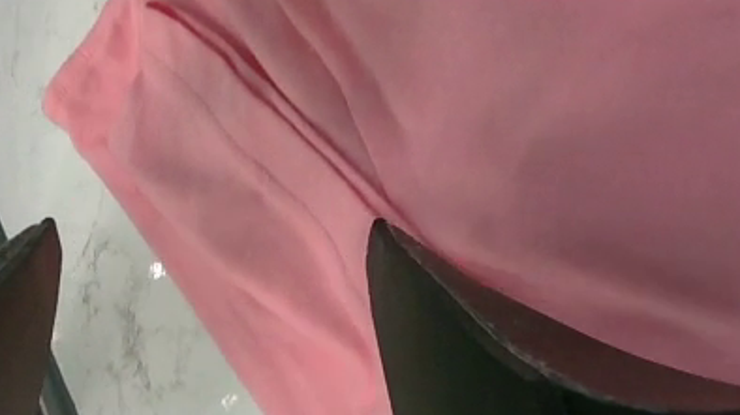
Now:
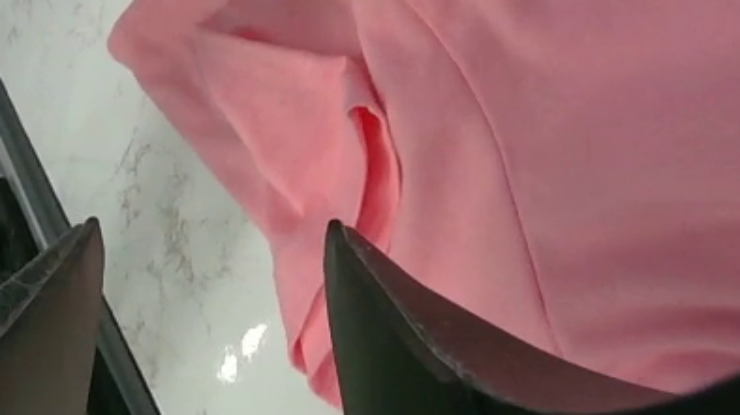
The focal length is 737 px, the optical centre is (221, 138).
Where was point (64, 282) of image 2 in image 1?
on the gripper
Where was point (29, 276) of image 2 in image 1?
on the gripper
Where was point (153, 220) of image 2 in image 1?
[111, 319]
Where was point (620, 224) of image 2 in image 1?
out of view
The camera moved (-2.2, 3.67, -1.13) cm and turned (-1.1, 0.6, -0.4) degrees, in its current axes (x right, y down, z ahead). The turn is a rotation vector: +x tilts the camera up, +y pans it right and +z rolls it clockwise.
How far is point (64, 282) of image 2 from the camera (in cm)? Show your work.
Match in image 1: it moves with the camera, so can't triangulate
Estimated depth: about 11.2 cm
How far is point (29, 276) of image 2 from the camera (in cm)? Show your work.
Match in image 1: it moves with the camera, so can't triangulate
Estimated depth: about 11.3 cm
